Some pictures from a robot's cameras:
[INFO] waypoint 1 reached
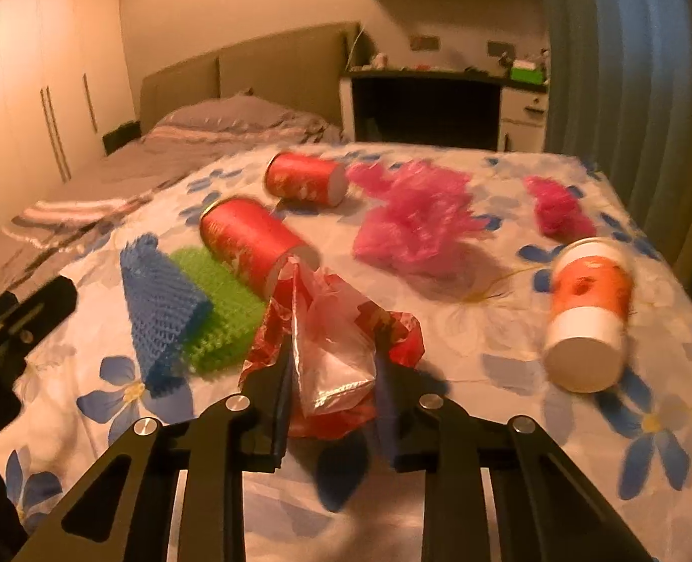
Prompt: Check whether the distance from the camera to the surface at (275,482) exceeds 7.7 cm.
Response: Yes.

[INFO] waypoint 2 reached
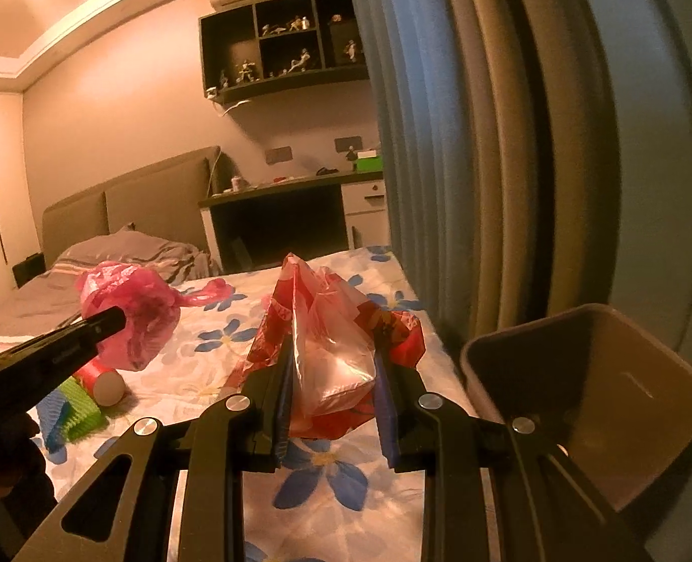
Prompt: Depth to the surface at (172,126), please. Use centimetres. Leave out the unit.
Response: 172

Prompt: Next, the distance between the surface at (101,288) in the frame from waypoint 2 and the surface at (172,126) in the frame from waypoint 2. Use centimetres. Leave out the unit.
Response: 214

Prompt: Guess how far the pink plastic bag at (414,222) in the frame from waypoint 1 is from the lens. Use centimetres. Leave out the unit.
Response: 23

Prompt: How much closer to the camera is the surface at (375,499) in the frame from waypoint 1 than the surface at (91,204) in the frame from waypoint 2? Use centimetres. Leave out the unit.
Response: 156

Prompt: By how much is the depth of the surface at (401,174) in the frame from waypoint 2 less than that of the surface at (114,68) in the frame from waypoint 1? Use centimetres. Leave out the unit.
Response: 68

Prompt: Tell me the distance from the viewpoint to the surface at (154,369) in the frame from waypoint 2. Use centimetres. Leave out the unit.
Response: 38

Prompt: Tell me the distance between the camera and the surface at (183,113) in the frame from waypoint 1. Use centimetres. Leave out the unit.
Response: 150

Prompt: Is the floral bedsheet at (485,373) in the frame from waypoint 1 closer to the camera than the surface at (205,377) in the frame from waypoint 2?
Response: Yes.

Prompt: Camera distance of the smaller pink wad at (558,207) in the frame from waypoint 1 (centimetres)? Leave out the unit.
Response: 26

